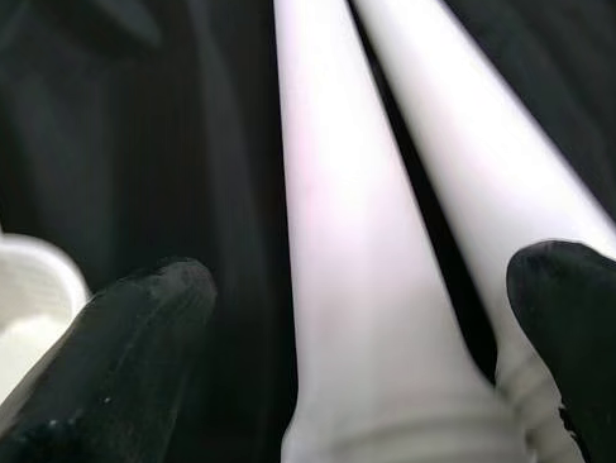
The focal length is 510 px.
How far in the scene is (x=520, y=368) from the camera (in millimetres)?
101

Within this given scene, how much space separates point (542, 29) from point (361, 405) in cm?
18.0

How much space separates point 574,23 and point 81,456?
0.747ft

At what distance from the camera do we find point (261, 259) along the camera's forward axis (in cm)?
14.9

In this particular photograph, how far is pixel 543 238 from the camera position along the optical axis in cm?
11.6

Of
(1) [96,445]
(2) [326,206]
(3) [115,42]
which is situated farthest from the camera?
(3) [115,42]

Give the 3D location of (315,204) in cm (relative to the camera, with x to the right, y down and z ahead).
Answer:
(0.2, -0.7, 13.3)

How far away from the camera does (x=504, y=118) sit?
146 mm

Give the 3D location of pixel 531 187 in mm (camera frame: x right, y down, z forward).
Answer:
(57, -11, 127)

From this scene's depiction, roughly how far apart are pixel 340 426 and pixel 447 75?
0.115 m

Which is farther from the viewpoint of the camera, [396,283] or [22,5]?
[22,5]

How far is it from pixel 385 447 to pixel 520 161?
82 mm

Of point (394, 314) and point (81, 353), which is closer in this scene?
point (81, 353)

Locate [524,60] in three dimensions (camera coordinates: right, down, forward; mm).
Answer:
(88, -69, 202)

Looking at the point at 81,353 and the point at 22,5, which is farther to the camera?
the point at 22,5

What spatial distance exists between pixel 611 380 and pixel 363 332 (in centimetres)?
5.0

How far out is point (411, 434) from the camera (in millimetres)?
94

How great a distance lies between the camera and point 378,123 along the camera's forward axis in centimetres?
15.5

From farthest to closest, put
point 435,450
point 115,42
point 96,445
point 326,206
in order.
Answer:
point 115,42, point 326,206, point 435,450, point 96,445

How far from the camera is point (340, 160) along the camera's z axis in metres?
0.141

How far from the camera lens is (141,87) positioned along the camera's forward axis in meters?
0.187

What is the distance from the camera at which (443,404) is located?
9.5 cm

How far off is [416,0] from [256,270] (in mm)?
124
